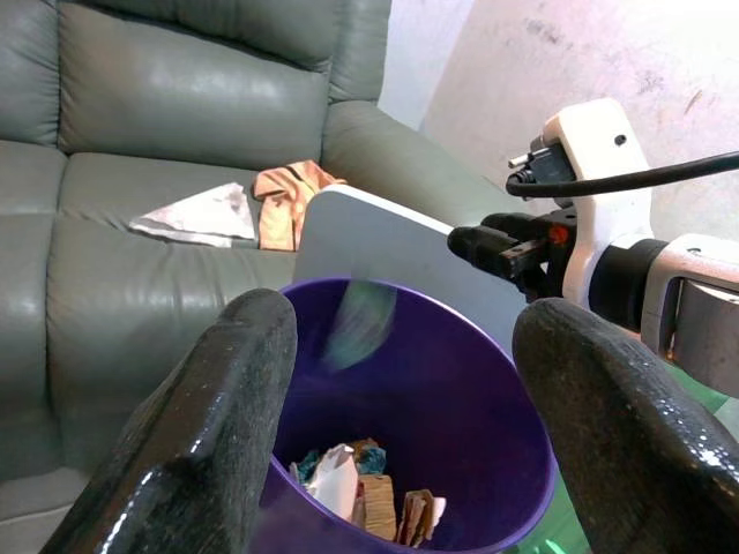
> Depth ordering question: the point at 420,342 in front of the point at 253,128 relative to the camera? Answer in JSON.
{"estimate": true}
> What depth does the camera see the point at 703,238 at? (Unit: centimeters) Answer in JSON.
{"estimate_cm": 21.0}
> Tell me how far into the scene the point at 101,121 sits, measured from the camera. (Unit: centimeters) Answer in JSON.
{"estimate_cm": 85.5}
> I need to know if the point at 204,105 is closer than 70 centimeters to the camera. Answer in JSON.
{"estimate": false}
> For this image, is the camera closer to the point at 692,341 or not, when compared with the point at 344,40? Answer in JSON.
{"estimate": true}
